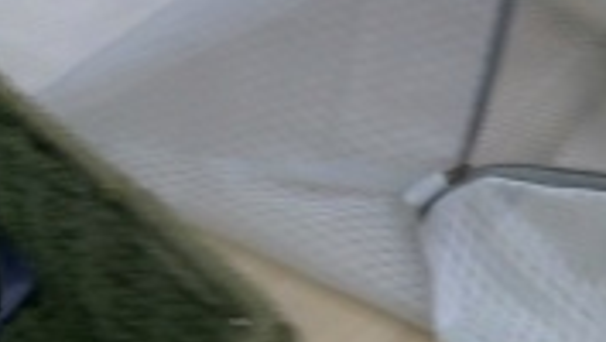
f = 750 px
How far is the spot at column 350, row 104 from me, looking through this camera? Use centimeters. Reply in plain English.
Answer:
The spot at column 350, row 104 lies at roughly 38.0 cm from the camera.
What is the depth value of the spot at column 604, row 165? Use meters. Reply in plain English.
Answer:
Along the camera's viewing axis, the spot at column 604, row 165 is 0.389 m out.
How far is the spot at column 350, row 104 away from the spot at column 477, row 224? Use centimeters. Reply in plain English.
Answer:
The actual distance between the spot at column 350, row 104 and the spot at column 477, row 224 is close to 8.6 cm.
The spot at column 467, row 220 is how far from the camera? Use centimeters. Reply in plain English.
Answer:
Relative to the camera, the spot at column 467, row 220 sits at a depth of 34.9 cm.
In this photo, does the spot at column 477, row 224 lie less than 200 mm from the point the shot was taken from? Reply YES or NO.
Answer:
NO
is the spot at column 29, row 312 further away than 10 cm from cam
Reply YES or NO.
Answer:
YES
